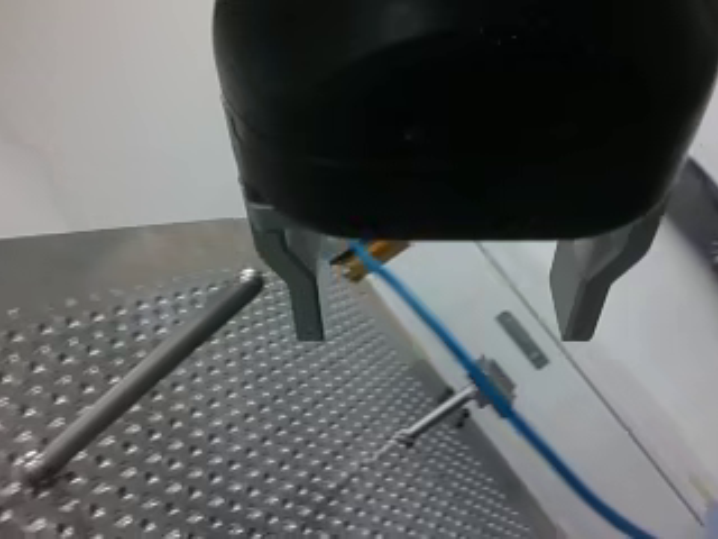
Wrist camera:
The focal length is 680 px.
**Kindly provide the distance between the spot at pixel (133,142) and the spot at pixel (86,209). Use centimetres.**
19.5 centimetres

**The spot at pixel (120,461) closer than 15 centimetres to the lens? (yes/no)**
no

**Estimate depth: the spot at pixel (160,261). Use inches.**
19.9 inches

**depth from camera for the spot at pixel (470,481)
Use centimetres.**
64.5 centimetres

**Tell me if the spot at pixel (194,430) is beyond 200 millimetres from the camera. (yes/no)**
yes

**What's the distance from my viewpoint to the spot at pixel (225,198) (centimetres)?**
135.4 centimetres

